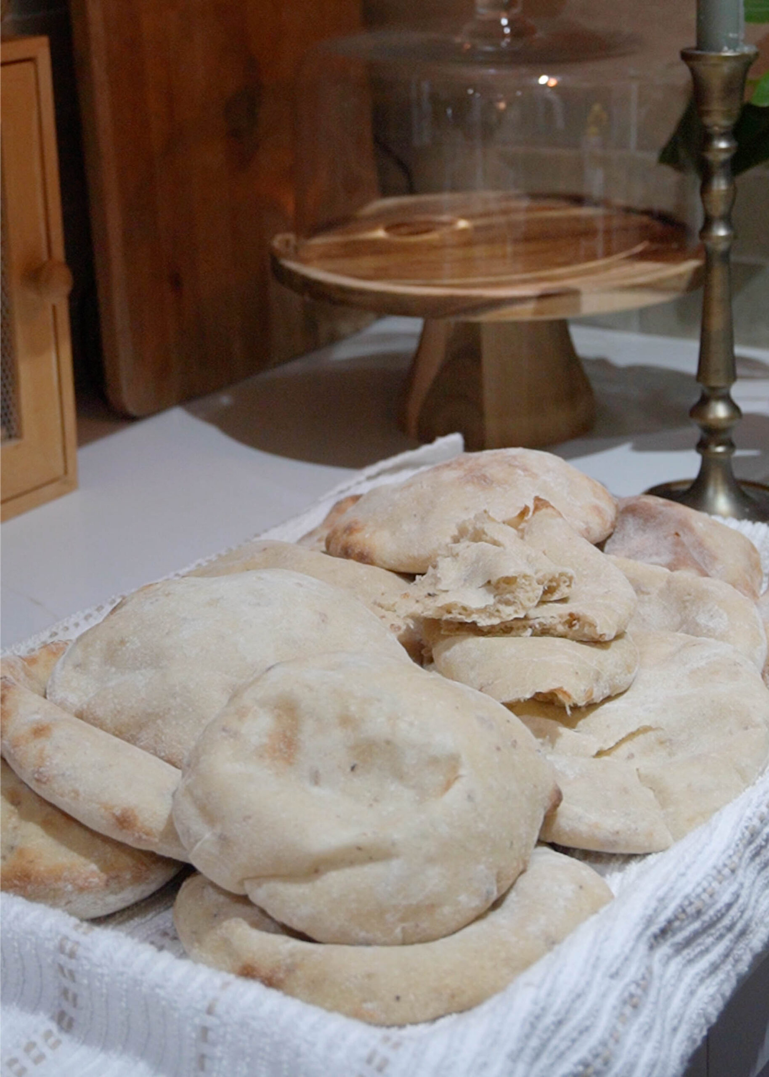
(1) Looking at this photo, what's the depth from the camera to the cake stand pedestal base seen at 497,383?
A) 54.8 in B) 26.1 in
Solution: A
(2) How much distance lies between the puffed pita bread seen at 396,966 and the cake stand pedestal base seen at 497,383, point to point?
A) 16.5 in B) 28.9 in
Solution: B
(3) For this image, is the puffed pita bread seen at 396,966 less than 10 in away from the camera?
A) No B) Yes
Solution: A
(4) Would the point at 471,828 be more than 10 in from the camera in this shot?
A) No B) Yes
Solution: B
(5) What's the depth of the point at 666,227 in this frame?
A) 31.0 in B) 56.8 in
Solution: B
